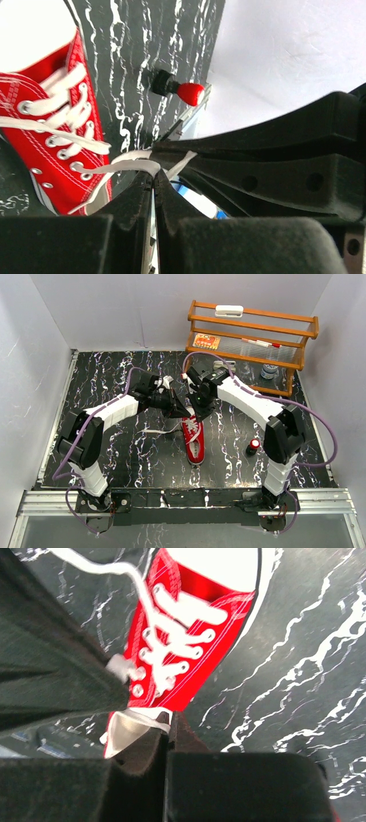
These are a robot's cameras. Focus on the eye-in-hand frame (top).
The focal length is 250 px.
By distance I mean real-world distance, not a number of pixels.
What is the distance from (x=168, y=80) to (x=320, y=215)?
1.048 ft

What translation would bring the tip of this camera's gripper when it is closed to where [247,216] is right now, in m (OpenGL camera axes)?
(0.059, -0.031, -0.012)

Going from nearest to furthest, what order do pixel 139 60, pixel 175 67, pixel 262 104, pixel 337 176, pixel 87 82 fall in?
pixel 337 176, pixel 87 82, pixel 139 60, pixel 175 67, pixel 262 104

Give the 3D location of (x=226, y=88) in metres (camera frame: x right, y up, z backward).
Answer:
(0.122, 0.139, -0.731)

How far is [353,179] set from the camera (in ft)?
0.314

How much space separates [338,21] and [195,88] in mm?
369

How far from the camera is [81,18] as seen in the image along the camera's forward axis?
20.7cm

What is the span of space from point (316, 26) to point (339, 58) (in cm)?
8.8

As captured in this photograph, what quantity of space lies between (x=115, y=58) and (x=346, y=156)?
242 mm

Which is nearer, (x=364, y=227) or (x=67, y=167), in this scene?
(x=364, y=227)

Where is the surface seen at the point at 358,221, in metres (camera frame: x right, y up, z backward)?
(0.063, -0.030, -0.095)

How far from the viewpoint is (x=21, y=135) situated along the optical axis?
5.81 inches

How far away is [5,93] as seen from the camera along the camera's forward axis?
126mm

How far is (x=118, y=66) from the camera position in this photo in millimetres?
286

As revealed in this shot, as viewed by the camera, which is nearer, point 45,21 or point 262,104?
point 45,21

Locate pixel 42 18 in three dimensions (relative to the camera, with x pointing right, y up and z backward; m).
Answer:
(-0.076, 0.065, -0.126)

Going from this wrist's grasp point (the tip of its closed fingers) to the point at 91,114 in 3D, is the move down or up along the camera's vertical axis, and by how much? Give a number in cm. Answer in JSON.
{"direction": "up", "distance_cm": 3.7}

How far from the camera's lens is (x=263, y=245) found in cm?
3.2

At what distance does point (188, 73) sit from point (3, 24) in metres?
0.442

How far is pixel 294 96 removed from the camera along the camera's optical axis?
0.662 meters

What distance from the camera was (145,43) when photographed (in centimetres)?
32.3

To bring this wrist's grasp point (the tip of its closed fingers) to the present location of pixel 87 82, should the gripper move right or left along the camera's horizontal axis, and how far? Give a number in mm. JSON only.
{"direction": "left", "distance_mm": 54}

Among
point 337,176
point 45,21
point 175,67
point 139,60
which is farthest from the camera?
point 175,67

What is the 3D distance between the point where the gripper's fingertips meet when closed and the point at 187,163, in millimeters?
23

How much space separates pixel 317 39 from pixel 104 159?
55.5 centimetres

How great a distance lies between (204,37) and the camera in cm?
53.3

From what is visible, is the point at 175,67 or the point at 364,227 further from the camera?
the point at 175,67
